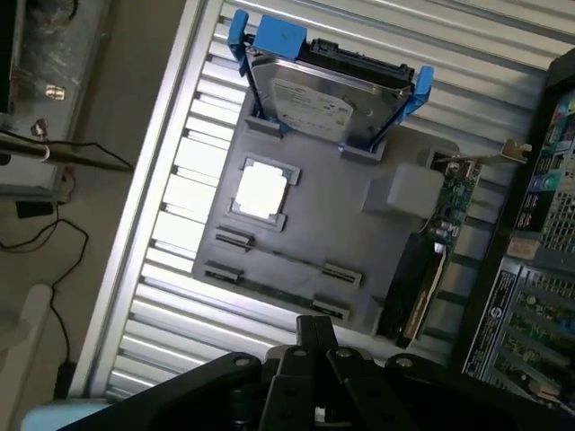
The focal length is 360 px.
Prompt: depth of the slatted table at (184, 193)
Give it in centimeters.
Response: 36.4 cm

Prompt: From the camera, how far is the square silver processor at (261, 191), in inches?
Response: 13.3 in

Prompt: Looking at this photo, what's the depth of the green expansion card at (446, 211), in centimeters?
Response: 28.1 cm

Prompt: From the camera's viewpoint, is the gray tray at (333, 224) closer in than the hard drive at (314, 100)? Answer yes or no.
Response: no

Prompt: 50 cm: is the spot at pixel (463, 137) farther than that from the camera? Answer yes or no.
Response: no

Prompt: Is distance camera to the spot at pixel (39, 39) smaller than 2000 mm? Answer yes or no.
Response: yes

